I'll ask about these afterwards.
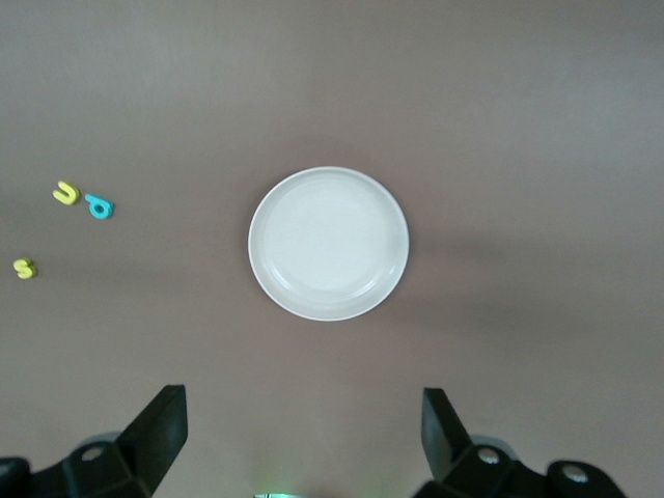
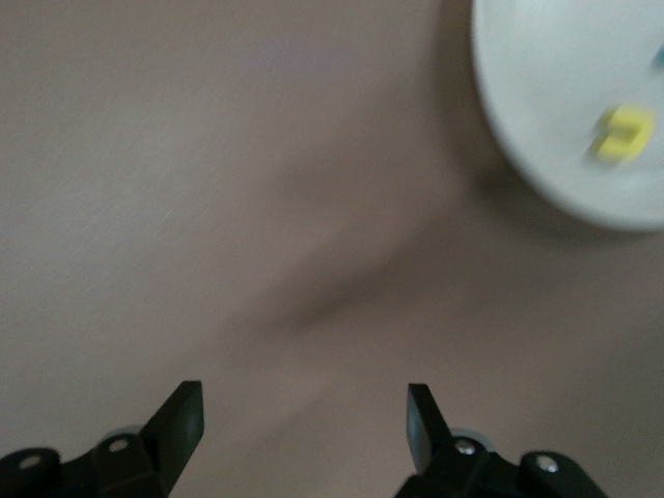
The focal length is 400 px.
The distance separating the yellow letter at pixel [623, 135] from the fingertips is 8 inches.
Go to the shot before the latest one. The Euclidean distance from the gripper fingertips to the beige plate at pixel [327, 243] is 14 inches.
